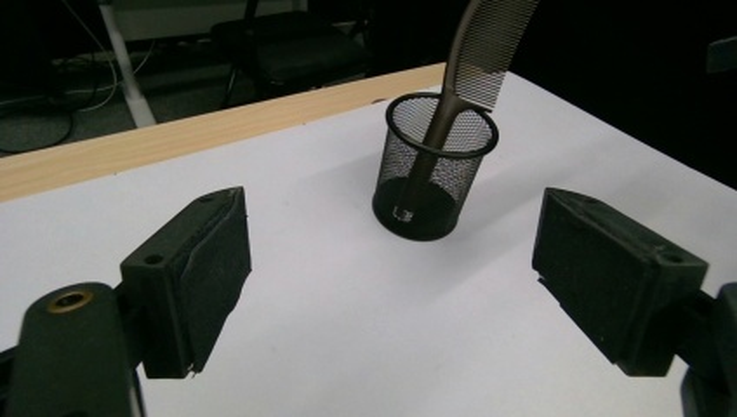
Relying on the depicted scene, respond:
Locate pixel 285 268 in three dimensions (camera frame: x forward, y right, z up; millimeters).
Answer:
(299, -66, -47)

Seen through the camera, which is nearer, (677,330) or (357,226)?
(677,330)

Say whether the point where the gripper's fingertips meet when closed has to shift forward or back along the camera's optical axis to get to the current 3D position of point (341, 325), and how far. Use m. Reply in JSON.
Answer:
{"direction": "forward", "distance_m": 0.159}

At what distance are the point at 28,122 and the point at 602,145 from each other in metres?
1.797

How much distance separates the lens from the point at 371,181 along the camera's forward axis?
0.389 m

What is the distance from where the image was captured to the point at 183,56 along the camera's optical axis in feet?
6.197

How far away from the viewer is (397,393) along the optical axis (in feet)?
0.794

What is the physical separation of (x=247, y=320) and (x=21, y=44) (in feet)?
4.832

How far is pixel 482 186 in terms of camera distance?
0.405 metres

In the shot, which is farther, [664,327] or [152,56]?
[152,56]

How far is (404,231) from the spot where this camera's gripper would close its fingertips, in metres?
0.226

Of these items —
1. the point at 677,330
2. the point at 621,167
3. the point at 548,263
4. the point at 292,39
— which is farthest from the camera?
the point at 292,39

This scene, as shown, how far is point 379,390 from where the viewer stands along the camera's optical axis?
242 mm

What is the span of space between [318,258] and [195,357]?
237mm

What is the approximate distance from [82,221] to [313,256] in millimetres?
190

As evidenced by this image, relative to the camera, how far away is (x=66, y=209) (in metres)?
0.312

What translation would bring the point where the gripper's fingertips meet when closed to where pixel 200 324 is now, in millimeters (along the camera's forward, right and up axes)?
(-36, -44, -21)

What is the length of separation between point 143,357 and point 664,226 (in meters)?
0.484

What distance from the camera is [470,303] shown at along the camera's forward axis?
298 millimetres

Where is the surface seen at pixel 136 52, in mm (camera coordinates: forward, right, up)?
(1732, -1075, 722)

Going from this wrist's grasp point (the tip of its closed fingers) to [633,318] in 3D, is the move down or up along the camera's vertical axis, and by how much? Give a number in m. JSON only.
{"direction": "down", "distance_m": 0.019}

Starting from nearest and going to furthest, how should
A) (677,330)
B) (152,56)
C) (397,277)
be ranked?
(677,330)
(397,277)
(152,56)

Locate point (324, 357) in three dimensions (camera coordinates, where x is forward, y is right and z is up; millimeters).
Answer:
(253, -30, -100)

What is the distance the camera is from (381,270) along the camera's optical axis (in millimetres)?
310

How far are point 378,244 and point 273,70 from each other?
849 mm

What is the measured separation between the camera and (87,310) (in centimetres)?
6.1
